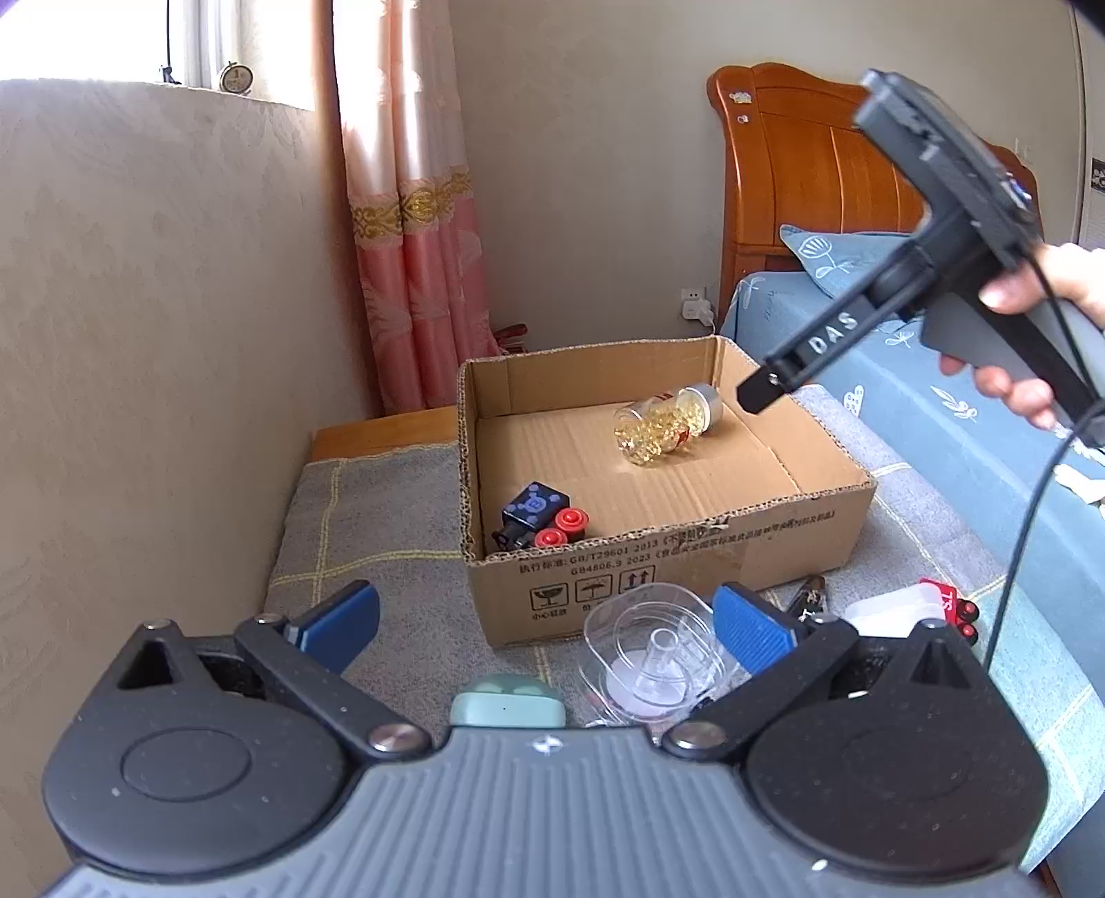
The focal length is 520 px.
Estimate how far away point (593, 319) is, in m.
1.514
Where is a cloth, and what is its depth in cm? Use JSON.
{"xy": [378, 519], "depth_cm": 38.7}
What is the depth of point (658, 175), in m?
1.286
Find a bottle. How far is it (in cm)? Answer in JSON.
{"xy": [654, 425], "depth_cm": 40.4}
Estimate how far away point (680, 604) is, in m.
0.267
